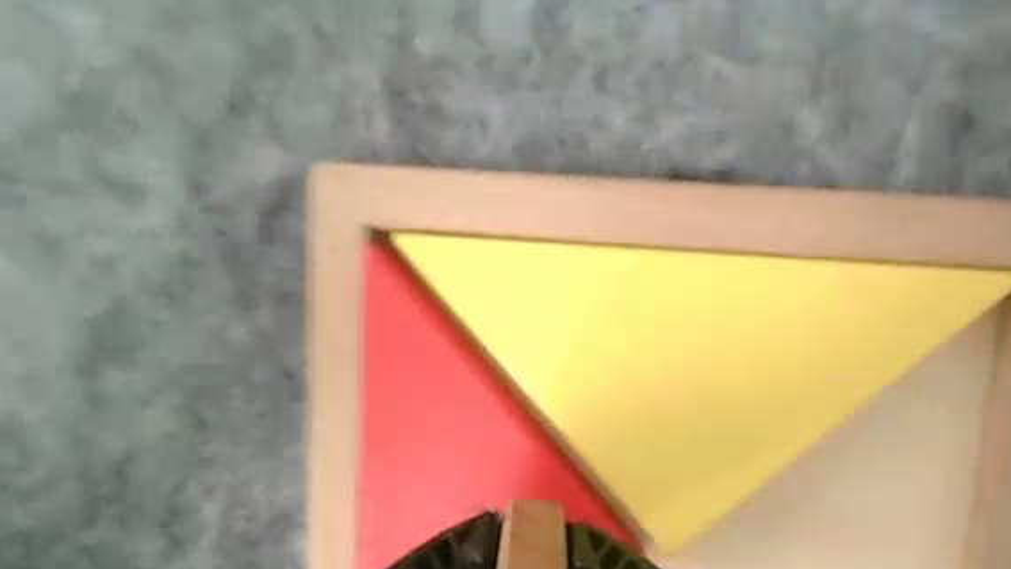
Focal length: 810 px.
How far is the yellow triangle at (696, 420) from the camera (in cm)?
12.8
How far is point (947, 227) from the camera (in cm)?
12.0
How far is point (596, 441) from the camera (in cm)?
13.2
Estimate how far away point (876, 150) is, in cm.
12.7
